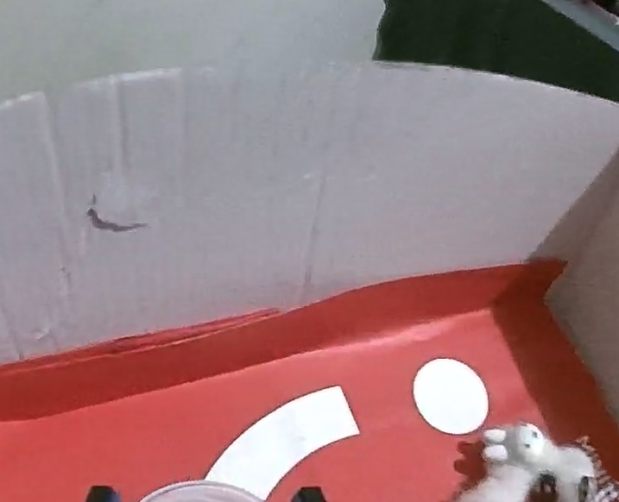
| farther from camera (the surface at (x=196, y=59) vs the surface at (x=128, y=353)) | the surface at (x=196, y=59) |
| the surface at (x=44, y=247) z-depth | 126 mm |
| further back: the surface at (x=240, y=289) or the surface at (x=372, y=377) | the surface at (x=372, y=377) |
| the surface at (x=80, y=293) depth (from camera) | 141 mm |
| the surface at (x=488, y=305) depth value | 230 mm |
